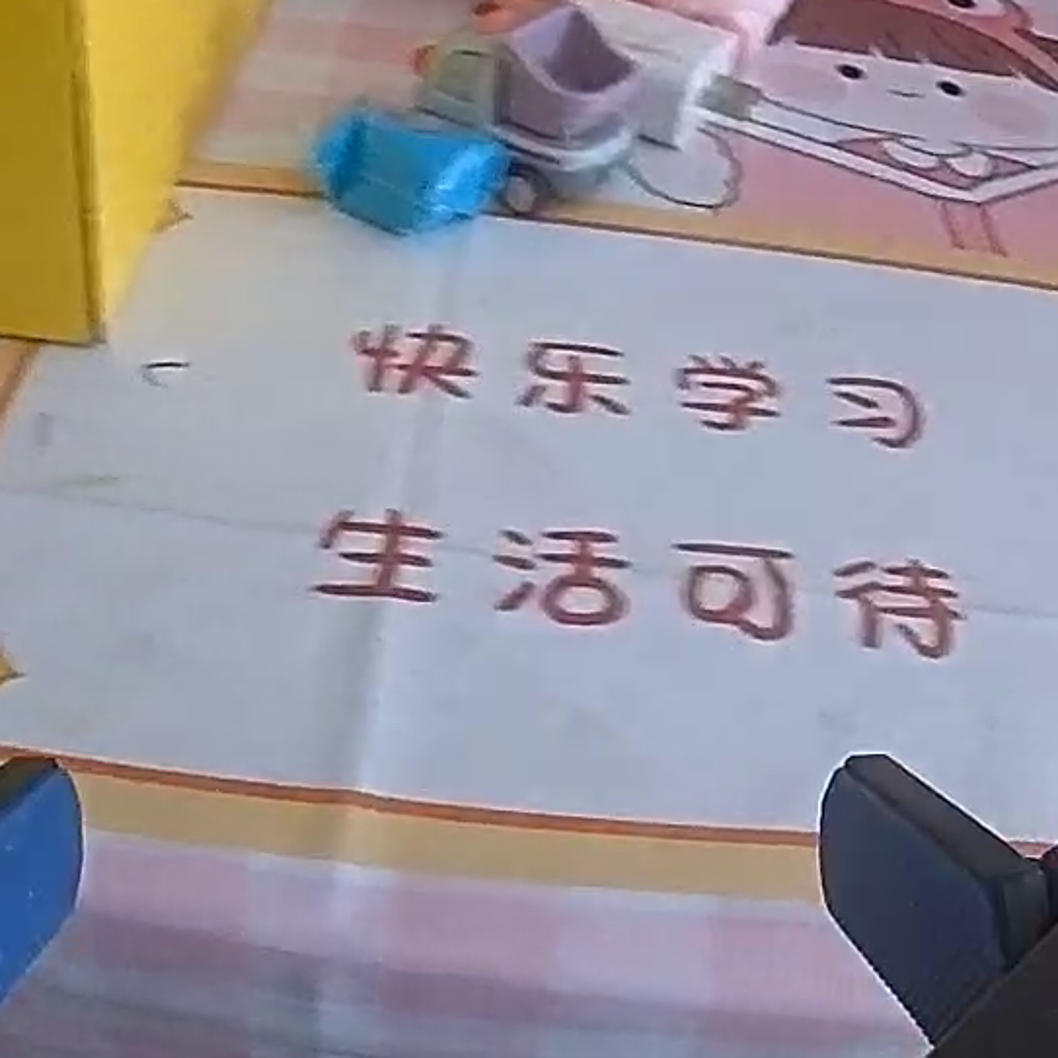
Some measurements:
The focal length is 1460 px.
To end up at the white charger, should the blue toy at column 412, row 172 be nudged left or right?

right

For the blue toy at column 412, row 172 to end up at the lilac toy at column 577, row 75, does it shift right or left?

right

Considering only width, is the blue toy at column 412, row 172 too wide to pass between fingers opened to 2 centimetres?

yes

